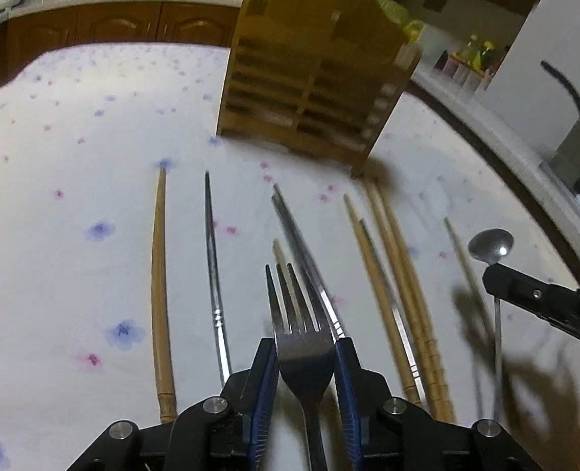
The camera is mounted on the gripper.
> What's the length of the vector from point (425, 402) to point (38, 315)? Use m. Tell me briefly.
Roughly 0.215m.
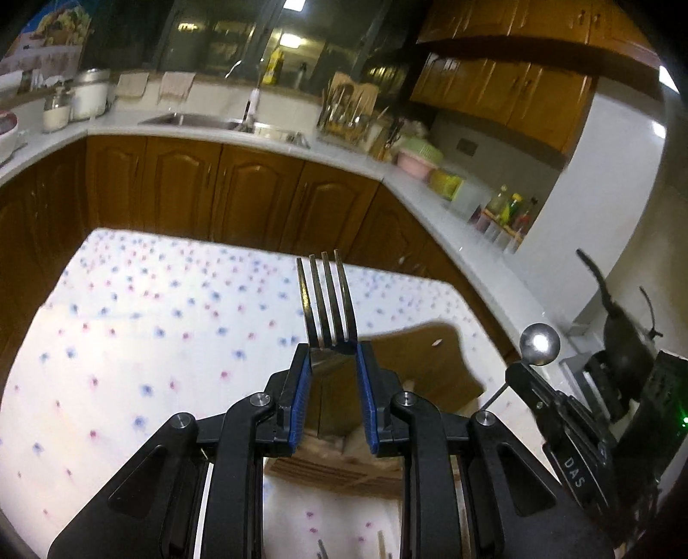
> What's the length of the vector from point (483, 296) to point (255, 355)? Use m. Tell me briefly.
Roughly 0.524m.
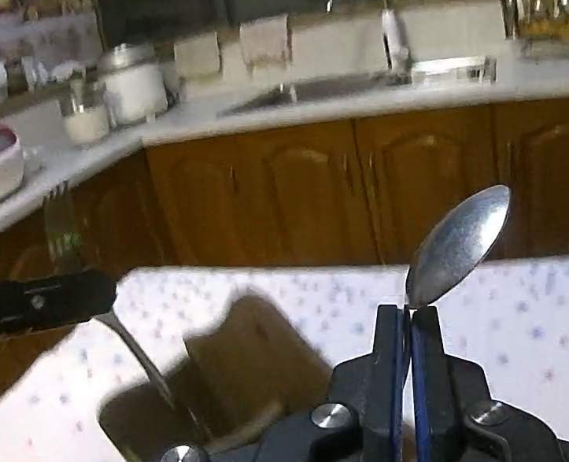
> What's the length of the vector from point (35, 388) to point (217, 160)? Use m. Tell me briefly.
Roughly 1.018m.
